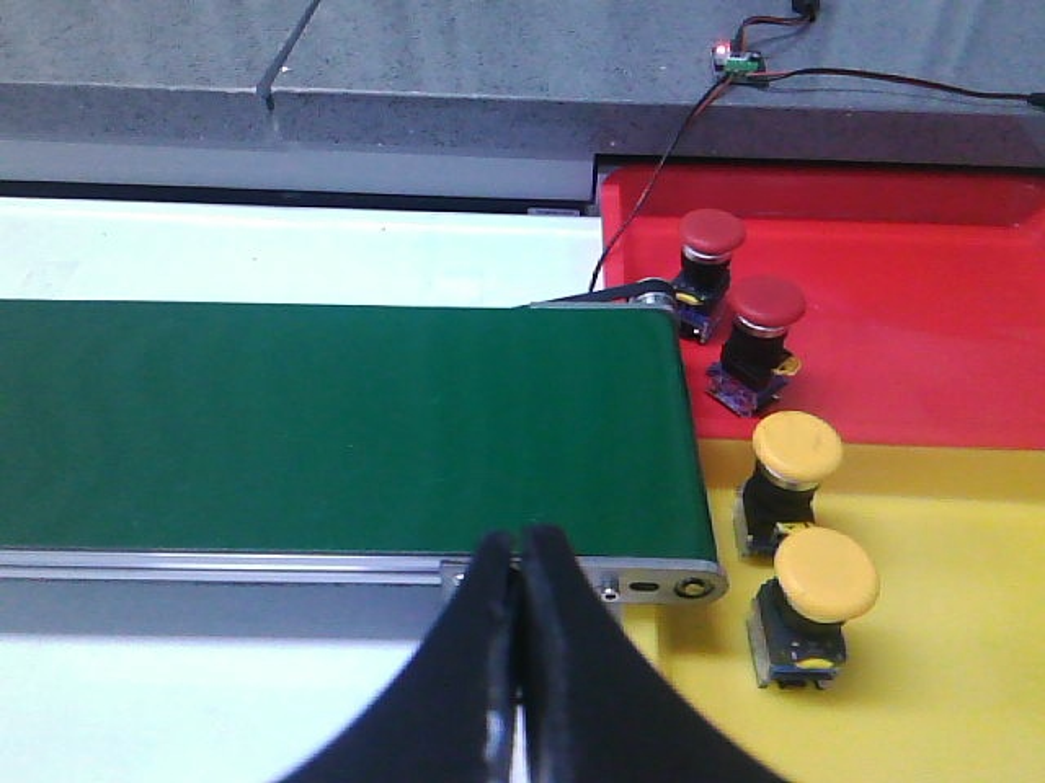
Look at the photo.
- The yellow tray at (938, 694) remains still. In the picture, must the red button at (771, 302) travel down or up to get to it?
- Down
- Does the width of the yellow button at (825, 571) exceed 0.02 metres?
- Yes
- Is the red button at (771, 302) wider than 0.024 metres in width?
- Yes
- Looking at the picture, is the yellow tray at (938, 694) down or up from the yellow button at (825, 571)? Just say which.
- Down
